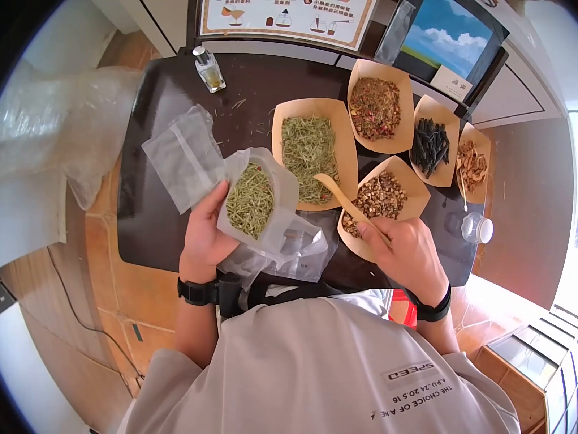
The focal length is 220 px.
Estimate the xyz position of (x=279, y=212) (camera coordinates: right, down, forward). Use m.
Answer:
(-0.011, -0.005, 0.262)

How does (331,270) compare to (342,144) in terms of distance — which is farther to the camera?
(331,270)

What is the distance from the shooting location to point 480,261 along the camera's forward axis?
3.769 feet

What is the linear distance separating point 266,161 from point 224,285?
0.186 metres

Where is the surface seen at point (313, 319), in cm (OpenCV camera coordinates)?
(3.0, 13.1, 26.3)

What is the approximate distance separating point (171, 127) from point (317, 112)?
9.49 inches

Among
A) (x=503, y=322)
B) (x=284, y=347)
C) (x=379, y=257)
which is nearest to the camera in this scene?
(x=284, y=347)

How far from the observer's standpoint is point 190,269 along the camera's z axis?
0.966 ft

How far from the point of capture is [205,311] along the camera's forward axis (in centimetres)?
31.4

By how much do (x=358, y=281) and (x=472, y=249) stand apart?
317 mm

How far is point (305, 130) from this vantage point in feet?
1.081

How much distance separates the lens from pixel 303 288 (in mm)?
357

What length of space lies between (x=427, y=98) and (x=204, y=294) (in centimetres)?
52.1

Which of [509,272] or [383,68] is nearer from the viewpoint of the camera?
[383,68]

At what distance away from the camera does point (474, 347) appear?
4.282ft

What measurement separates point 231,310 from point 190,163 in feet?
0.791

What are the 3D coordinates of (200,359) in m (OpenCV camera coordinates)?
(-0.148, 0.222, 0.283)

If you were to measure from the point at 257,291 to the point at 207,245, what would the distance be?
148 millimetres

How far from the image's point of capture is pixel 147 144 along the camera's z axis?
306 mm

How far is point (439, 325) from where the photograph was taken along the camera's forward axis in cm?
22.4

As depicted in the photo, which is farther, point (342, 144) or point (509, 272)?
point (509, 272)

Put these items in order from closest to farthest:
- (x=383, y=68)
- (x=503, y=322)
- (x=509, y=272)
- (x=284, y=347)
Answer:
1. (x=284, y=347)
2. (x=383, y=68)
3. (x=509, y=272)
4. (x=503, y=322)

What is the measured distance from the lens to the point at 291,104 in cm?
30.4
